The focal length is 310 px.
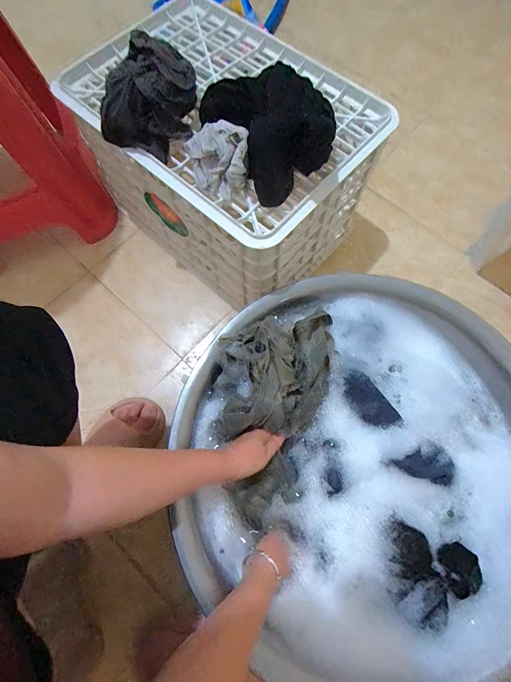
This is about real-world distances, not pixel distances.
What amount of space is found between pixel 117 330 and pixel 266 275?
0.377 metres

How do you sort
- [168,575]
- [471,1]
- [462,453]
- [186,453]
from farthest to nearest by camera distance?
1. [471,1]
2. [168,575]
3. [462,453]
4. [186,453]

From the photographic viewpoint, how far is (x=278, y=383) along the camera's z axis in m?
0.427

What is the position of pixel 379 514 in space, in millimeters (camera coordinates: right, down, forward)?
(174, 244, 438)

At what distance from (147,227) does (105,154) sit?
0.161 metres

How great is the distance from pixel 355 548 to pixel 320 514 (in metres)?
0.060

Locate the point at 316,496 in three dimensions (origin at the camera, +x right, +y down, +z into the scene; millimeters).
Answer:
(89, 226, 452)

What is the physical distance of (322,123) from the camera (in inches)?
16.81

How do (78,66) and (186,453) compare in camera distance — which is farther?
(78,66)

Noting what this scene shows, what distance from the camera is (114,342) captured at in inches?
26.72

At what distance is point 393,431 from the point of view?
47.1 centimetres

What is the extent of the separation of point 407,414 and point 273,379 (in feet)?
0.779

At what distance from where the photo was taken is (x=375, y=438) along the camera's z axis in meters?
0.467

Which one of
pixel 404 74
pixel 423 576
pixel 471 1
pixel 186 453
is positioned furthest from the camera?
pixel 471 1

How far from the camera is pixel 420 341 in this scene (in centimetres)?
51.3

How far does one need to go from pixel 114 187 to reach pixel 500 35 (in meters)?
1.294

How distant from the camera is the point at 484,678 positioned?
364 mm

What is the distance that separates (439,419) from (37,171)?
0.996 meters

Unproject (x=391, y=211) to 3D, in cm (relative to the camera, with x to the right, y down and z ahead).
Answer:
(33.1, -31.4, 75.7)

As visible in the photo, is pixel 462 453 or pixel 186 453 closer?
pixel 186 453

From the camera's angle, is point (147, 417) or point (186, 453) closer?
point (186, 453)

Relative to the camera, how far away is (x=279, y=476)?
472 millimetres

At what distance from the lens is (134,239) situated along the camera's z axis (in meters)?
0.741
